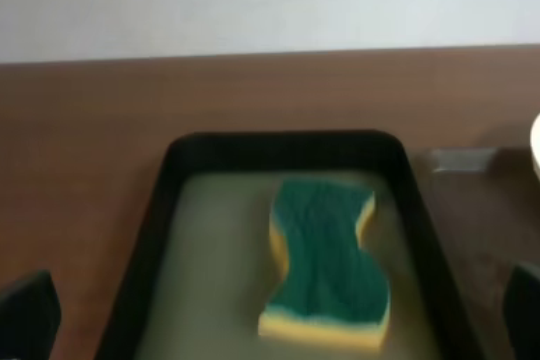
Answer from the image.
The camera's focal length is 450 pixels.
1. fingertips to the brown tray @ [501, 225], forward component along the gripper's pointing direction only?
Roughly 20.3cm ahead of the tips.
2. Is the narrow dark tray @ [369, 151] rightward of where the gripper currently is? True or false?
True
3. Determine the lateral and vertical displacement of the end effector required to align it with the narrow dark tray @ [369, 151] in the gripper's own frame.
It's 7.1cm to the right and 11.0cm down in the gripper's frame.
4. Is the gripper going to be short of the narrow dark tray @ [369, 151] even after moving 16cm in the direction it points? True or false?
True
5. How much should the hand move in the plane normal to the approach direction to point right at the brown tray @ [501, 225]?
The in-plane displacement from the gripper axis to the brown tray @ [501, 225] amounts to 16.4cm to the right and 14.1cm down.
